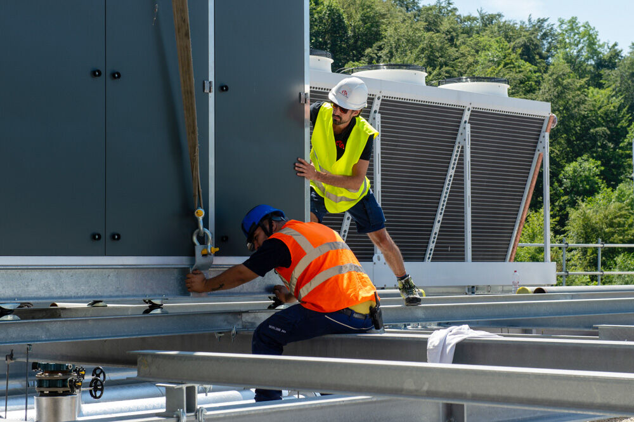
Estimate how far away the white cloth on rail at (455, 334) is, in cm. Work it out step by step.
Opposite edges: (426, 356), (501, 336)
Real span ≈ 37.5 cm
Span in the image = √((501 − 426)² + (356 − 336)²) = 78 px
Focal length ≈ 1500 px
Distance = focal length × real span ÷ span in the image = 1500 × 37.5 ÷ 78 = 721.2 cm
